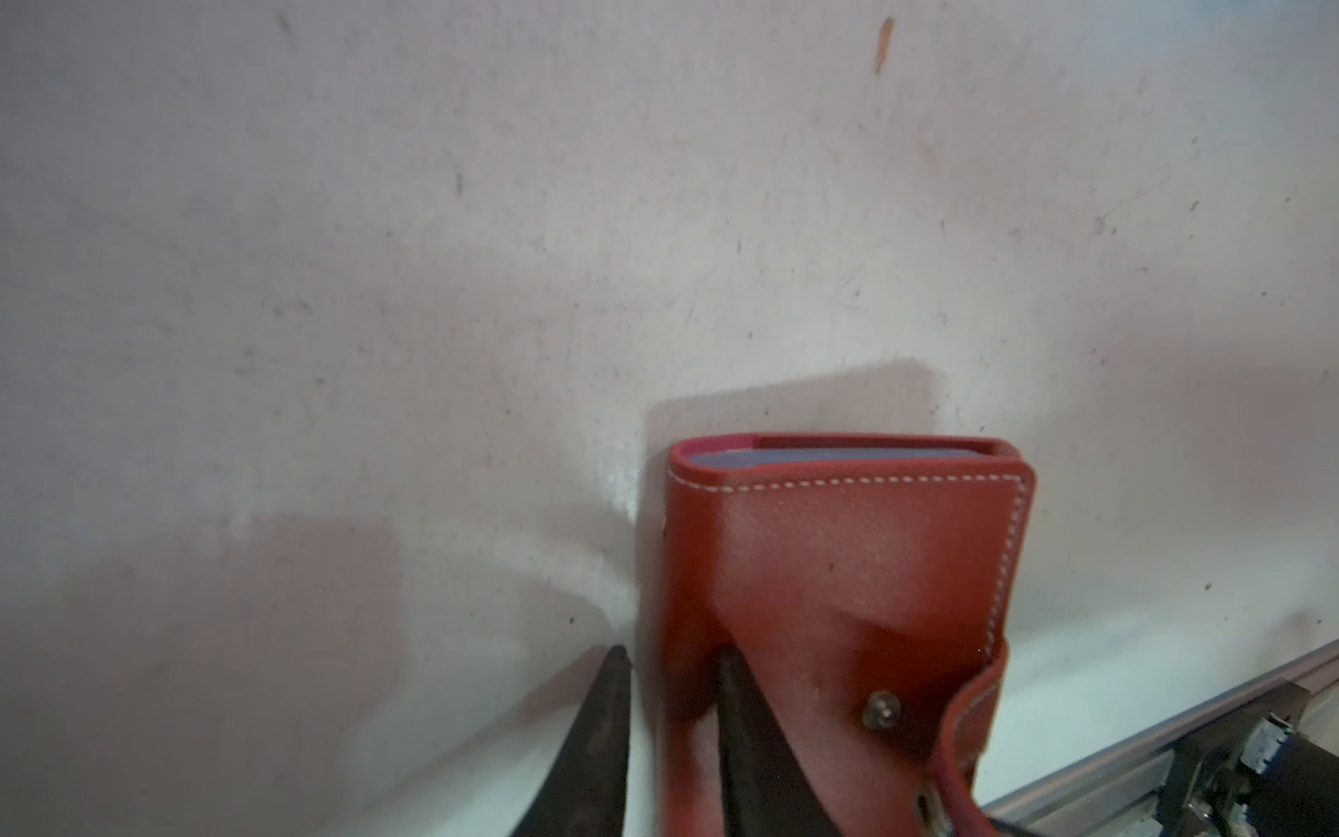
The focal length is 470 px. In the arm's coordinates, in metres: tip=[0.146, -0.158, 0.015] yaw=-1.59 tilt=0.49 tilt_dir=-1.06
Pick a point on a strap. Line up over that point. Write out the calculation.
Strap: pixel (971, 706)
Spot straight below the gripper: (670, 682)
Error right in the image: about 0.054 m
Error up in the image: about -0.005 m
Image right, in the arm's axes = (cos(yaw), sin(yaw)) = (cos(-1.59), sin(-1.59)) = (-0.019, -1.000)
Image up, in the arm's axes = (-sin(yaw), cos(yaw)) = (1.000, -0.019)
Move = error right * image right + error up * image up = 0.054 * (-0.019, -1.000) + (-0.005) * (1.000, -0.019) = (-0.006, -0.054) m
Target = tip + move = (0.146, -0.158) + (-0.006, -0.054) = (0.140, -0.212) m
Length of the move = sqrt((-0.006)^2 + (-0.054)^2) = 0.054 m
Already lined up (within 0.02 m)? 0.054 >= 0.02, so no
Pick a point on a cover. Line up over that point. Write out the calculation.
Cover: pixel (855, 552)
Spot straight below the gripper: (670, 682)
Error right in the image: about 0.033 m
Error up in the image: about 0.026 m
Image right, in the arm's axes = (cos(yaw), sin(yaw)) = (cos(-1.59), sin(-1.59)) = (-0.019, -1.000)
Image up, in the arm's axes = (-sin(yaw), cos(yaw)) = (1.000, -0.019)
Move = error right * image right + error up * image up = 0.033 * (-0.019, -1.000) + 0.026 * (1.000, -0.019) = (0.025, -0.033) m
Target = tip + move = (0.146, -0.158) + (0.025, -0.033) = (0.171, -0.191) m
Length of the move = sqrt(0.025^2 + (-0.033)^2) = 0.041 m
Already lined up (within 0.02 m)? 0.041 >= 0.02, so no
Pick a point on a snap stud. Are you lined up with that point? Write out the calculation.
Snap stud: pixel (881, 709)
Spot straight below the gripper: (670, 682)
Error right in the image: about 0.041 m
Error up in the image: about -0.009 m
Image right, in the arm's axes = (cos(yaw), sin(yaw)) = (cos(-1.59), sin(-1.59)) = (-0.019, -1.000)
Image up, in the arm's axes = (-sin(yaw), cos(yaw)) = (1.000, -0.019)
Move = error right * image right + error up * image up = 0.041 * (-0.019, -1.000) + (-0.009) * (1.000, -0.019) = (-0.010, -0.041) m
Target = tip + move = (0.146, -0.158) + (-0.010, -0.041) = (0.136, -0.199) m
Length of the move = sqrt((-0.010)^2 + (-0.041)^2) = 0.042 m
Lined up (within 0.02 m)? 0.042 >= 0.02, so no
